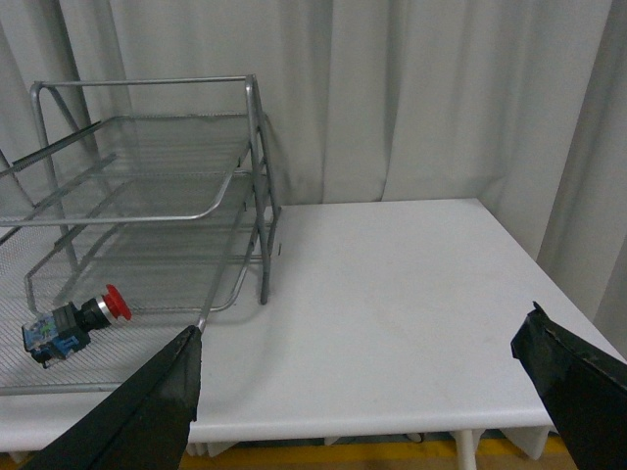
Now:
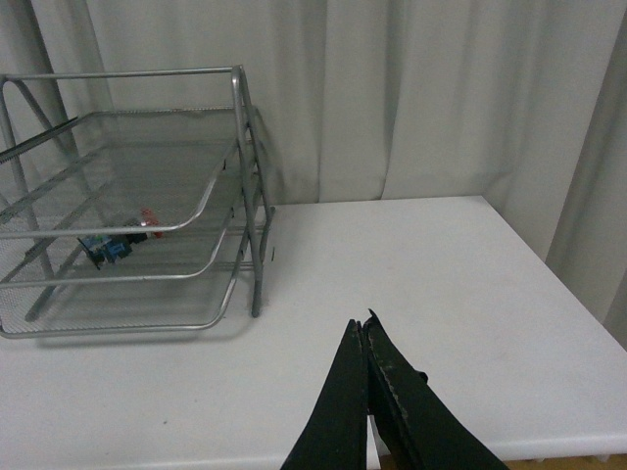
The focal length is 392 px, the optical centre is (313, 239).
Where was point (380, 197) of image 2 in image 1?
[380, 199]
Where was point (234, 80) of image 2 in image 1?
[248, 88]
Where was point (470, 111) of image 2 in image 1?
[465, 118]
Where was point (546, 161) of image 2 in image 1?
[535, 164]
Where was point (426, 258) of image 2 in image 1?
[422, 254]
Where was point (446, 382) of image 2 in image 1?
[436, 360]
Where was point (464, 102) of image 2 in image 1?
[459, 109]
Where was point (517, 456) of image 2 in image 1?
[499, 424]
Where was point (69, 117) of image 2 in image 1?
[92, 120]
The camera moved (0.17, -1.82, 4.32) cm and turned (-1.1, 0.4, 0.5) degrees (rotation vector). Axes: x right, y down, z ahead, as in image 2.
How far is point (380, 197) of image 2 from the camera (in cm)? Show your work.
In image 1: (380, 199)
Lens distortion: small
Corrected for the turn = (380, 199) rotated by (1.1, -0.4, -0.5) degrees = (377, 191)
Parallax in y = 191 − 197 = -6 px, too small to triangulate
Depth ≈ 72.4 cm
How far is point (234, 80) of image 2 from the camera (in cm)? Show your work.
In image 1: (248, 88)
Lens distortion: small
Corrected for the turn = (248, 88) rotated by (1.1, -0.4, -0.5) degrees = (243, 80)
Parallax in x = 243 − 234 = 9 px, too small to triangulate
Depth ≈ 44.3 cm
